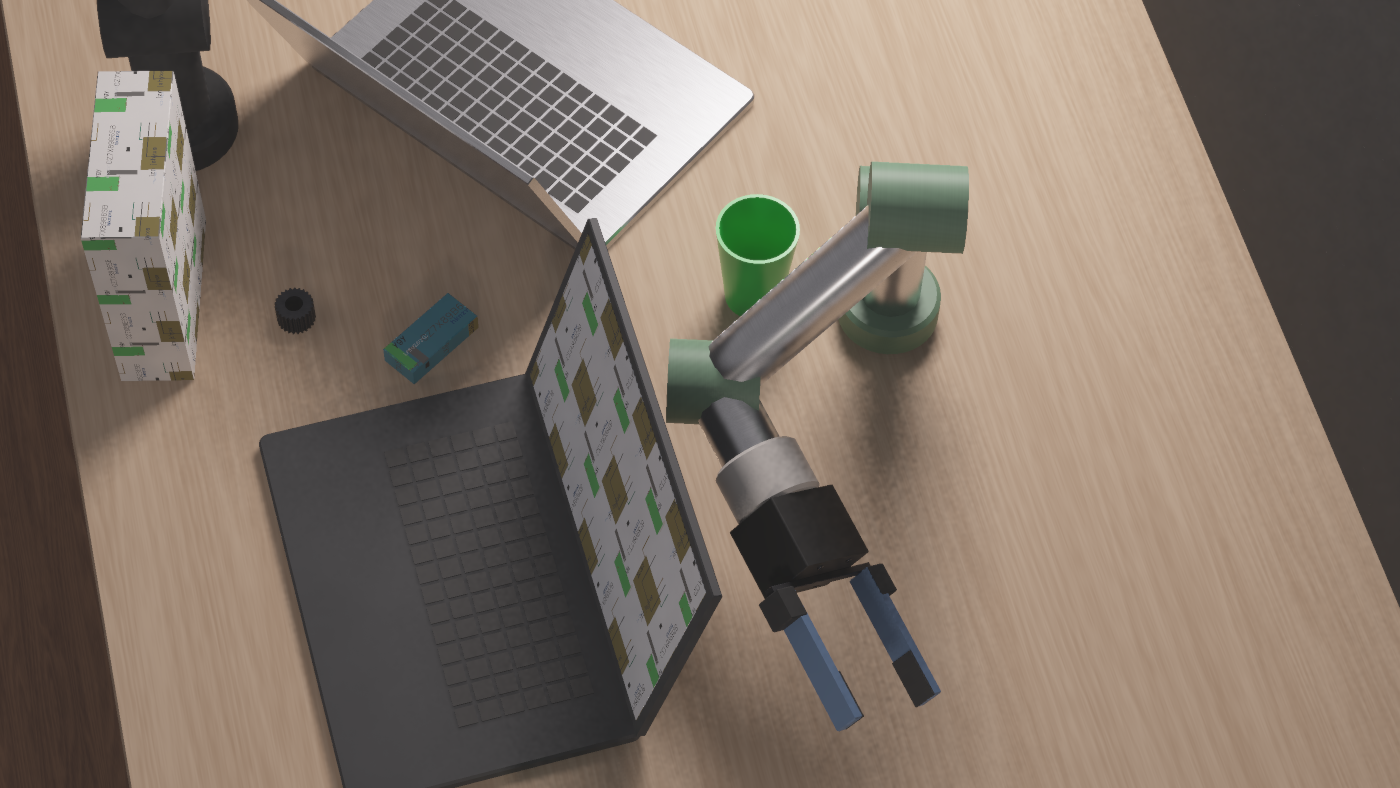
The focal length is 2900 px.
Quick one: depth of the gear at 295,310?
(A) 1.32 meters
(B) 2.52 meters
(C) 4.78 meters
(B) 2.52 meters
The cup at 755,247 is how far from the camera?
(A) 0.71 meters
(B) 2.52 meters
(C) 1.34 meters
(B) 2.52 meters
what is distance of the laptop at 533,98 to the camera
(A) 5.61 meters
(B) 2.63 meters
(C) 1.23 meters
(B) 2.63 meters
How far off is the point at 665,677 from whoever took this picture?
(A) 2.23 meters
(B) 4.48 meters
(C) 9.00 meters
(A) 2.23 meters
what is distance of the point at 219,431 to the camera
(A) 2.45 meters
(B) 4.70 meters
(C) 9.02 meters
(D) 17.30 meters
(A) 2.45 meters
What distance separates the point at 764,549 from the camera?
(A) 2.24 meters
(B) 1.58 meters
(A) 2.24 meters
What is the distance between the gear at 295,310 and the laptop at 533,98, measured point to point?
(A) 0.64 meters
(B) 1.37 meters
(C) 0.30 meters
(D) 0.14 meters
(C) 0.30 meters
